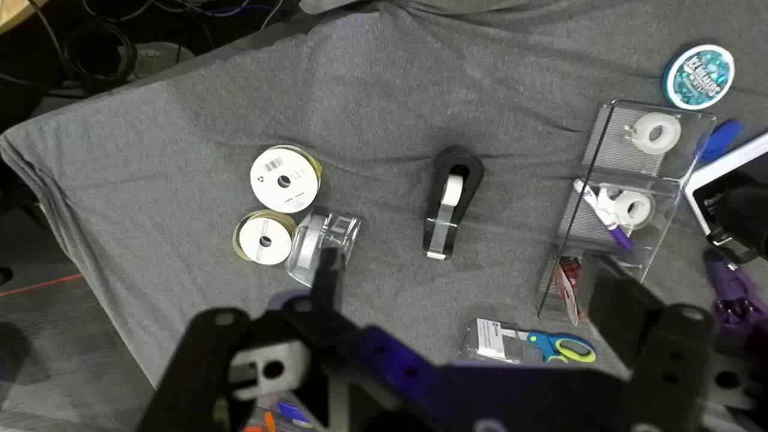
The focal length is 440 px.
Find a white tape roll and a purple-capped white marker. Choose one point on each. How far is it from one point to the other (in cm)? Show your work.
White tape roll: at (644, 132), depth ≈ 61.5 cm
Purple-capped white marker: at (602, 215), depth ≈ 65.7 cm
Gap across the image ≈ 12.0 cm
Depth gap = 65.7 − 61.5 = 4.2 cm
Total distance = √(gap across the image² + depth gap²) = √(12.0² + 4.2²) = 12.7 cm
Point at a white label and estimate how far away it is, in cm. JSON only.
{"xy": [491, 339], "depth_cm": 70.1}
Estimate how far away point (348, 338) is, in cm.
9.4
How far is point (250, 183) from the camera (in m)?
0.68
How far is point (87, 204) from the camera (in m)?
0.72
